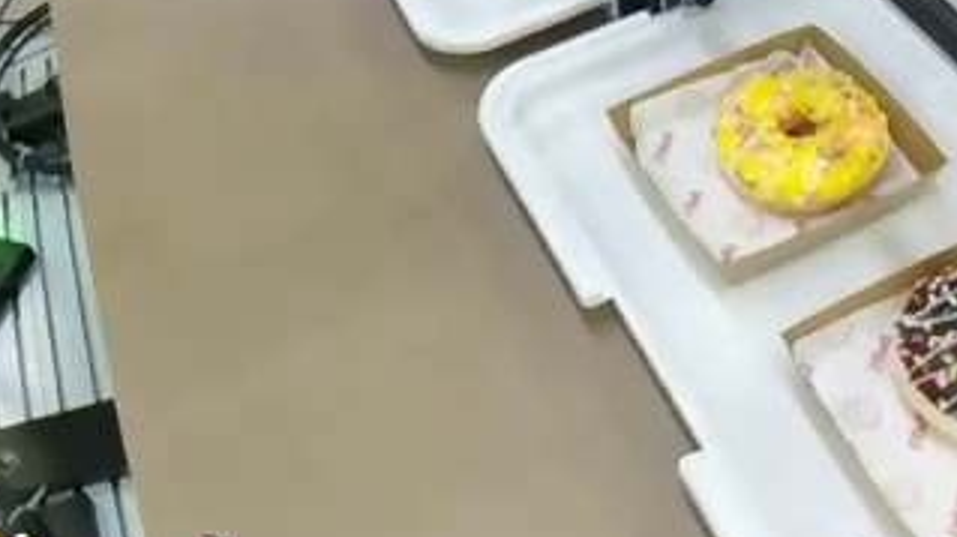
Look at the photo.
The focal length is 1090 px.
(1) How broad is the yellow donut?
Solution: 9 cm
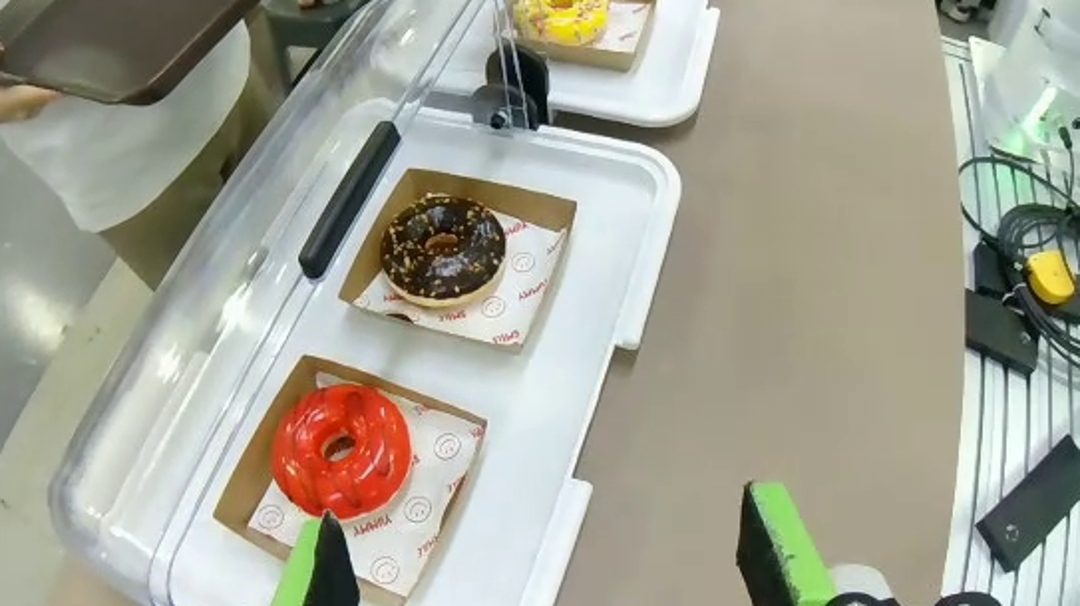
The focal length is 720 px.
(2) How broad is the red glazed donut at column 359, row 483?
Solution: 9 cm
